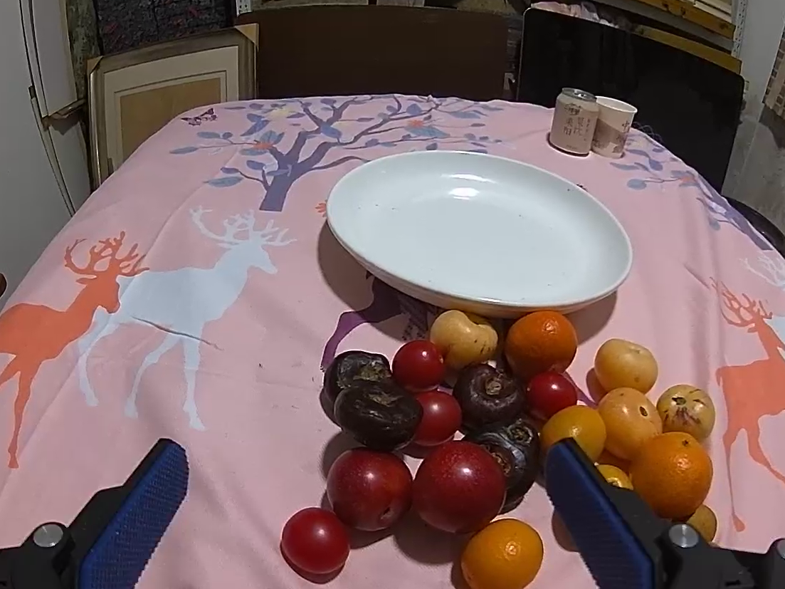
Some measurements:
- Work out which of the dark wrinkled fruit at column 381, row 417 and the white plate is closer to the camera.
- the dark wrinkled fruit
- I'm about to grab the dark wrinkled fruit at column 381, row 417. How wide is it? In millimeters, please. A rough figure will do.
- 38mm
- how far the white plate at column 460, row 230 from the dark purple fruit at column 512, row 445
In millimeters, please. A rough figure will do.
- 221mm
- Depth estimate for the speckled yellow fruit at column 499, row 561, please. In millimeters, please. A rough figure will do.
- 153mm
